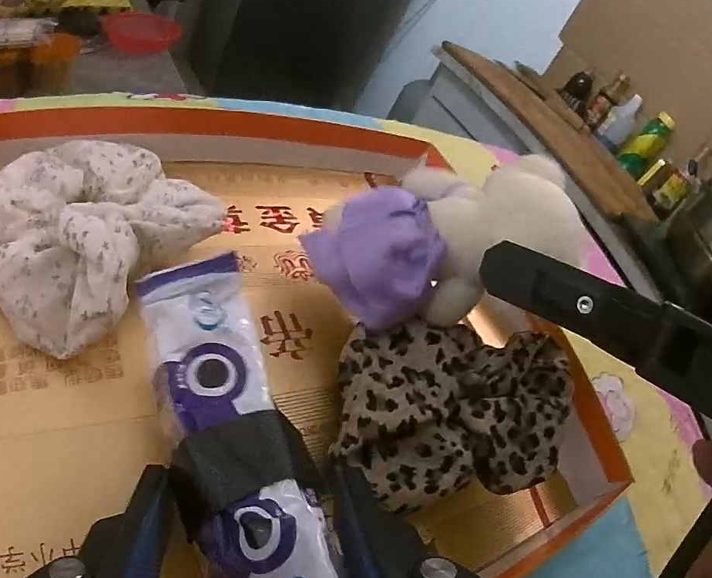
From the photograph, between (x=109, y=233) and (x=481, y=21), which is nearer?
(x=109, y=233)

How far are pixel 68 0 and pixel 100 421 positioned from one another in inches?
48.40

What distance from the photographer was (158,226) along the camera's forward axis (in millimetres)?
143

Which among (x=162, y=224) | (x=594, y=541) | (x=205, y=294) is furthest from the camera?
(x=594, y=541)

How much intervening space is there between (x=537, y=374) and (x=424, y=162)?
16.3cm

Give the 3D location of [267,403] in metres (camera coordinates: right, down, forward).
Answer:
(-0.021, 0.027, 0.108)

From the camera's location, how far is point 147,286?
4.64 inches

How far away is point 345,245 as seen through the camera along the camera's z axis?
0.540 feet

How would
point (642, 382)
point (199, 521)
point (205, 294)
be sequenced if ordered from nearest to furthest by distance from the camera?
point (199, 521) → point (205, 294) → point (642, 382)

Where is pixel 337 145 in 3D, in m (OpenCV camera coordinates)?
(-0.008, -0.082, 0.262)

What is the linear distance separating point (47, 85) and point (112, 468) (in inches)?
32.02

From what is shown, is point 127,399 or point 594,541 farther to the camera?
point 594,541

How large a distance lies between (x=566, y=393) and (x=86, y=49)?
1.041 meters

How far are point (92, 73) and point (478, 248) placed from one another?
886 mm

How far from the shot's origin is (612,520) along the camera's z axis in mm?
213

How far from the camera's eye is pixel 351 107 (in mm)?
2184

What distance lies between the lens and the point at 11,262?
0.126m

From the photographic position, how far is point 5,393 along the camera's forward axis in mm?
115

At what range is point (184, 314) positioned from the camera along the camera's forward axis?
11.6cm

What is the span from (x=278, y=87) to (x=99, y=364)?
195.2 centimetres

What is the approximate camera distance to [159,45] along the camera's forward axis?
34.44 inches

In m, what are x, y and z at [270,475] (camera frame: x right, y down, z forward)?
(-0.018, 0.040, 0.096)

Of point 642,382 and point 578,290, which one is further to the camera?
point 642,382
